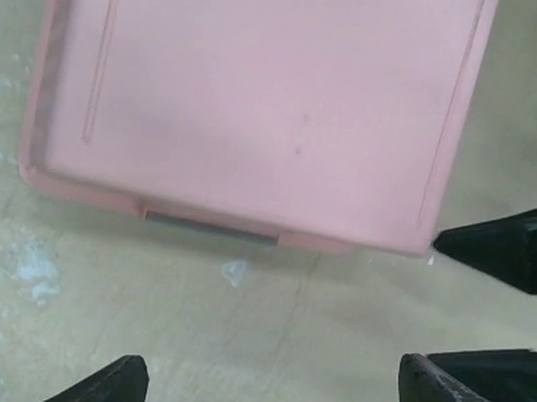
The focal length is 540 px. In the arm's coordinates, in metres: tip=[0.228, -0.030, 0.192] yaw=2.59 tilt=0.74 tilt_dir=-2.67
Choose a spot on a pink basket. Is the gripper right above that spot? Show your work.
Pink basket: pixel (280, 76)
Where the gripper would land: (144, 257)
Error right in the image ≈ 0.045 m
Error up in the image ≈ 0.090 m
Image right, in the arm's axes = (cos(yaw), sin(yaw)) = (cos(2.59), sin(2.59)) = (-0.852, 0.524)
Image up, in the arm's axes = (-sin(yaw), cos(yaw)) = (-0.524, -0.852)
Move = error right × image right + error up × image up = 0.045 × (-0.852, 0.524) + 0.090 × (-0.524, -0.852) = (-0.085, -0.053) m
New position = tip + move = (0.228, -0.030) + (-0.085, -0.053) = (0.143, -0.083) m
Length of the move = √((-0.085)² + (-0.053)²) = 0.100 m
Lined up (within 0.02 m)? 0.100 ≥ 0.02, so no
